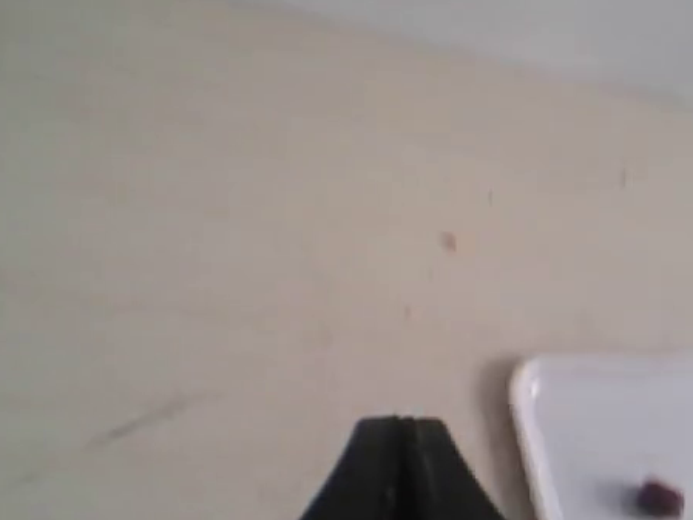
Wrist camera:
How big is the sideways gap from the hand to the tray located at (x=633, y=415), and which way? Something like 5.4 in right.
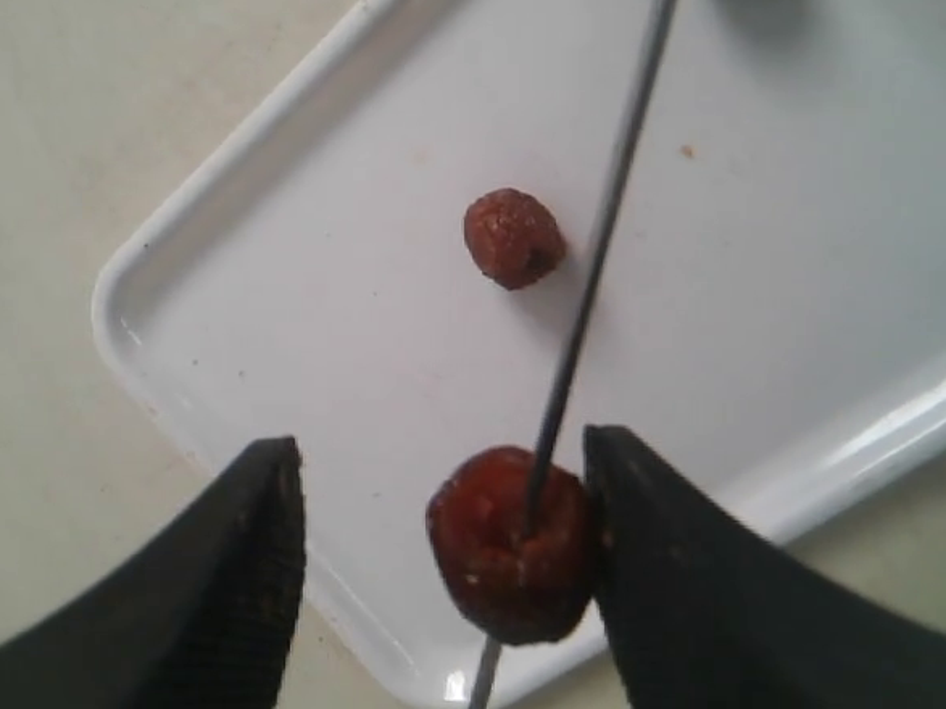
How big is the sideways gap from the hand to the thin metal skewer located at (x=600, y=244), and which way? Something like 1.9 in right.
